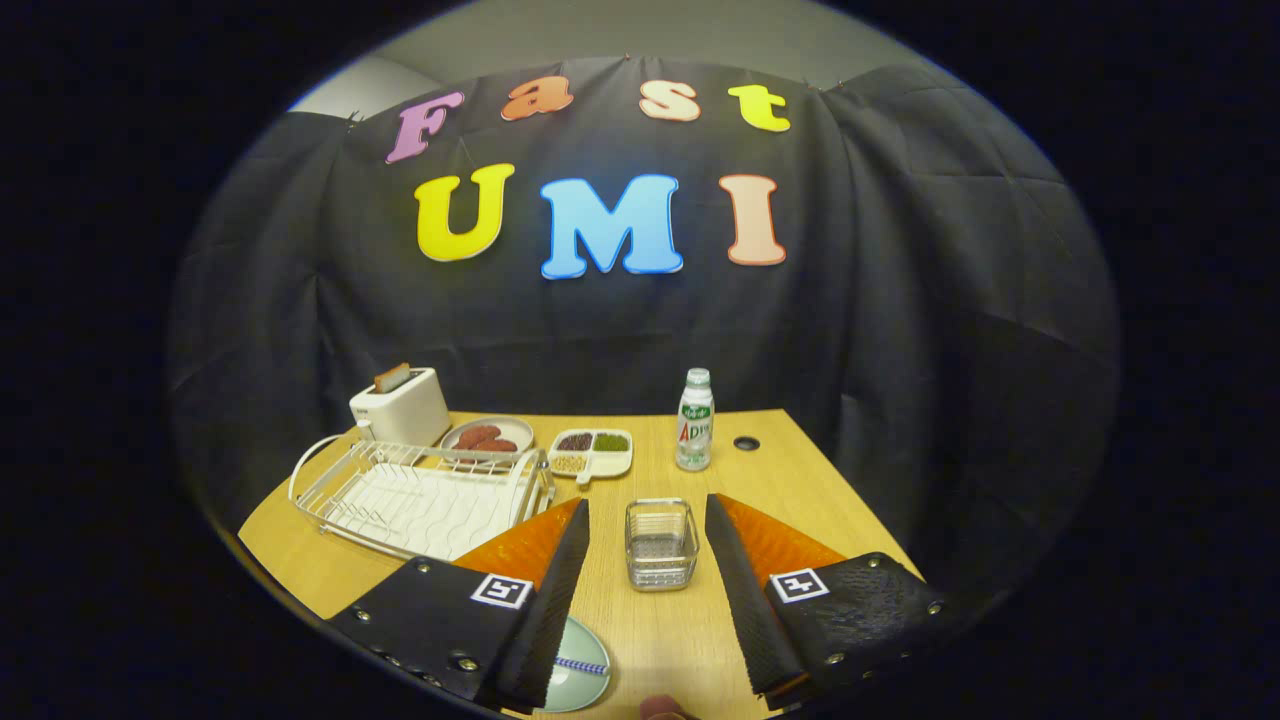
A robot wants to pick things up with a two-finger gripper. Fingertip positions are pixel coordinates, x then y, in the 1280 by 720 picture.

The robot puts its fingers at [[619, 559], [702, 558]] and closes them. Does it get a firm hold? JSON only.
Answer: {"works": true}

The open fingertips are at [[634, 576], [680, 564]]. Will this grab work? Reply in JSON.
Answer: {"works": false, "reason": "finger_hits_object"}

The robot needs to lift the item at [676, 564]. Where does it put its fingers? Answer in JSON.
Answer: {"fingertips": [[619, 543], [702, 553]]}

